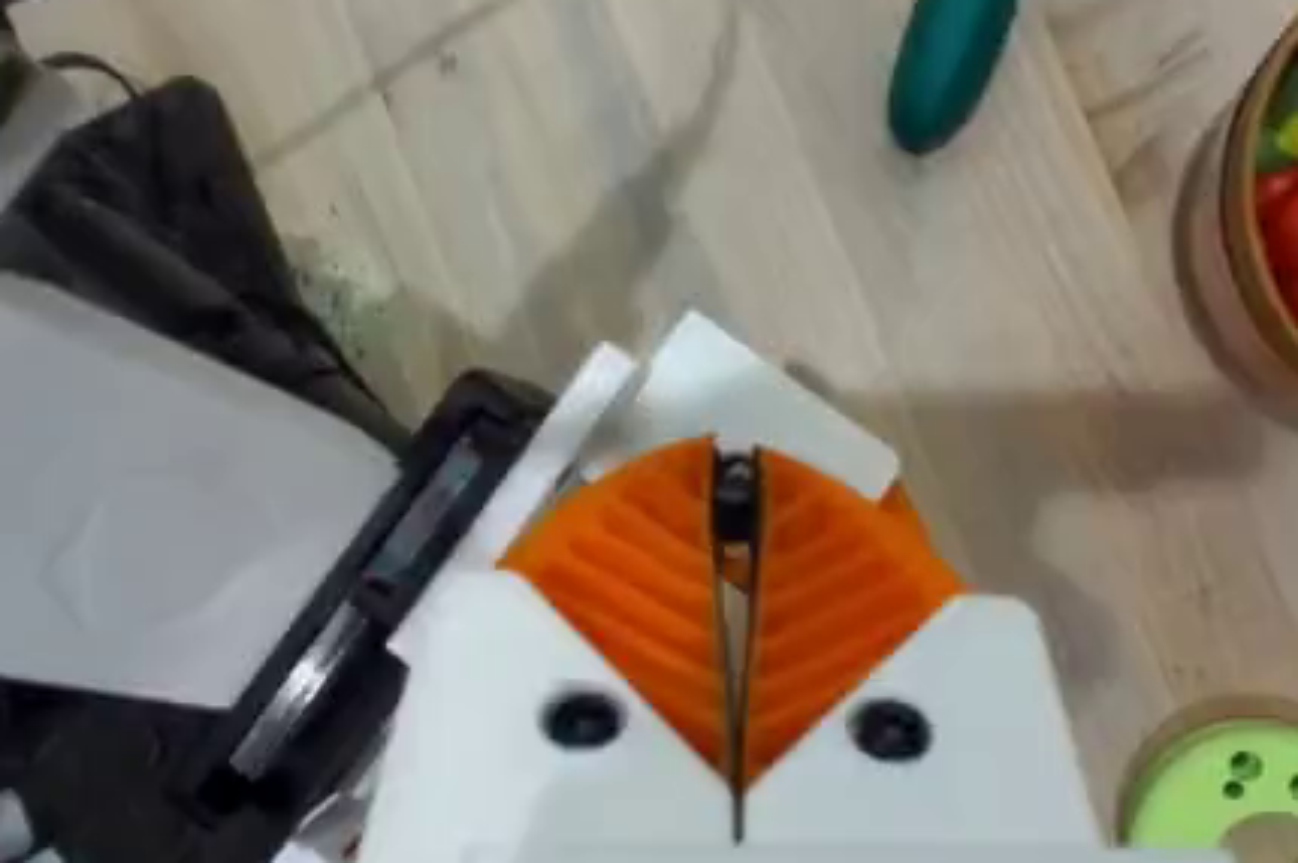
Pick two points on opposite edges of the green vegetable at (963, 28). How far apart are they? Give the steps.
Physical size: about 3.1 cm
Endpoints: (913, 12), (1005, 42)
Apparent size = sqrt((1005 - 913)^2 + (42 - 12)^2) = 97 px
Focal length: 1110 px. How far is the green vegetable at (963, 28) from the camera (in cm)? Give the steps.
Distance = focal length * physical size / apparent size = 1110 * 3.1 / 97 = 35.5 cm
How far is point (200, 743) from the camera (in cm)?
21.0
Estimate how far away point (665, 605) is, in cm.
13.7
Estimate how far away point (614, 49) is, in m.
0.40
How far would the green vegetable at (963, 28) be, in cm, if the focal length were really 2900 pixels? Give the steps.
Distance = focal length * physical size / apparent size = 2900 * 3.1 / 97 = 92.7 cm
